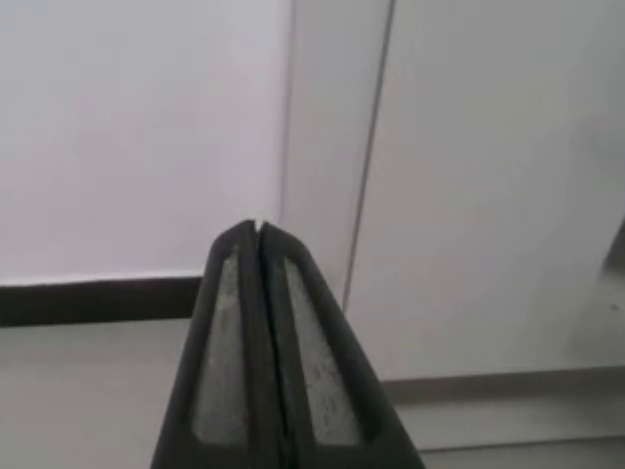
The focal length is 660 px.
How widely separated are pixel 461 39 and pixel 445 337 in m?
0.275

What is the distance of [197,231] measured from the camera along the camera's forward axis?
0.757m

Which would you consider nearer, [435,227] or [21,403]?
[435,227]

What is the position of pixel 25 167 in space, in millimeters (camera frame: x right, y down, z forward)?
(-309, -73, 665)

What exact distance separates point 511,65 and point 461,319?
231mm

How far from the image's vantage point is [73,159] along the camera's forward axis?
67.3 cm

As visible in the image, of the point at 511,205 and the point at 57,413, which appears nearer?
the point at 511,205

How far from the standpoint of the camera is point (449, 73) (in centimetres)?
45.7

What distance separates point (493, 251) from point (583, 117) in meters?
0.121

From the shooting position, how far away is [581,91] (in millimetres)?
493

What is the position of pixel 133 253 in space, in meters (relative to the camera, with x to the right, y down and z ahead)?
(-0.214, 0.022, 0.752)

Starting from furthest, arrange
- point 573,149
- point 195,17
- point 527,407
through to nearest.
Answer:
point 527,407
point 195,17
point 573,149

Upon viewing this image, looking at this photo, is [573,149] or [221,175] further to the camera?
[221,175]

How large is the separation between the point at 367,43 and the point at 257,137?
292 millimetres

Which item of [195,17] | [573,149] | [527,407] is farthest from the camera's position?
[527,407]

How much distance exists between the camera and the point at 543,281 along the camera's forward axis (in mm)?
597

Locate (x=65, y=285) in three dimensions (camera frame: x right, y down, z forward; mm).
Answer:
(-297, 60, 744)

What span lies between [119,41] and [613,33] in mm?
417

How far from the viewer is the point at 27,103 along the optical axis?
2.071 feet

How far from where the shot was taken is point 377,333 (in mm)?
585

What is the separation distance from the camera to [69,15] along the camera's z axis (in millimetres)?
601

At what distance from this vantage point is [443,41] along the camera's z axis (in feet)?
1.452

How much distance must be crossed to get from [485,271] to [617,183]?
0.386 feet
